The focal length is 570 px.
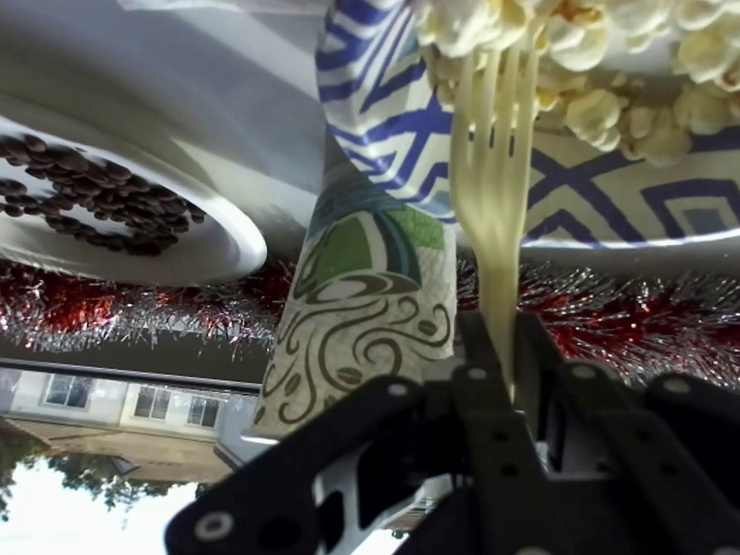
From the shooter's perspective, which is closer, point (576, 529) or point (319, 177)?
point (576, 529)

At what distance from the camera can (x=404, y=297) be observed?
0.20 metres

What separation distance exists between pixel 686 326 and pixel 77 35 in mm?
304

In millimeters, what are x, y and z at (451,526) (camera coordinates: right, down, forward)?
(12, 38, 85)

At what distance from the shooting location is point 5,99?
203 mm

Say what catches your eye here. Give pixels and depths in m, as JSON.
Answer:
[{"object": "popcorn", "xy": [590, 116], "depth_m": 0.168}, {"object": "bowl", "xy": [672, 209], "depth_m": 0.181}, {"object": "pale yellow fork", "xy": [490, 193], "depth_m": 0.157}]

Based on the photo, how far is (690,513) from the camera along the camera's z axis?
0.07 meters

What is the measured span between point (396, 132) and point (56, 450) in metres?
5.14

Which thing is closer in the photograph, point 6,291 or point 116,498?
point 6,291

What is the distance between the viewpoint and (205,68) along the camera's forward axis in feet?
0.65

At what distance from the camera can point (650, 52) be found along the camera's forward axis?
150 mm

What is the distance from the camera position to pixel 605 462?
9.8 centimetres

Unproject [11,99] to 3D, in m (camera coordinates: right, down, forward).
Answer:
(-0.124, -0.062, 0.204)

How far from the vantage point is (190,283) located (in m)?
0.38

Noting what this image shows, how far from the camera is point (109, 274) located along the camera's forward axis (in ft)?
1.25

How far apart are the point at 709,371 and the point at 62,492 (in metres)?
4.97

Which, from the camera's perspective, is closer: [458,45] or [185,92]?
[458,45]

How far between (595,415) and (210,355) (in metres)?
0.50
